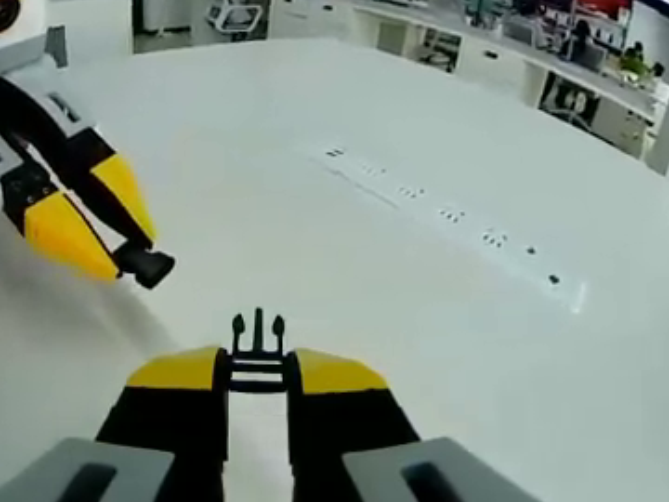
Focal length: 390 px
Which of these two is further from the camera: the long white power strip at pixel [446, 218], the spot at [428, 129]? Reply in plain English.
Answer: From the camera's viewpoint, the farther of the long white power strip at pixel [446, 218] and the spot at [428, 129] is the spot at [428, 129].
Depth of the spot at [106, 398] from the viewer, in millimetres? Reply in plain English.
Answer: From the lens, the spot at [106, 398] is about 145mm away.
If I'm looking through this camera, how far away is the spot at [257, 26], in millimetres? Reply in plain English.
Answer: The spot at [257, 26] lies at roughly 2748mm from the camera.
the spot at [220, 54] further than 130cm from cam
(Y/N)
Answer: N
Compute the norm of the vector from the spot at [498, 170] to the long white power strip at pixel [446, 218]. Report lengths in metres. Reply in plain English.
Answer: Between the spot at [498, 170] and the long white power strip at pixel [446, 218], the distance is 0.148m.
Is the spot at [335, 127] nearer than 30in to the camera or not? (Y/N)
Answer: Y
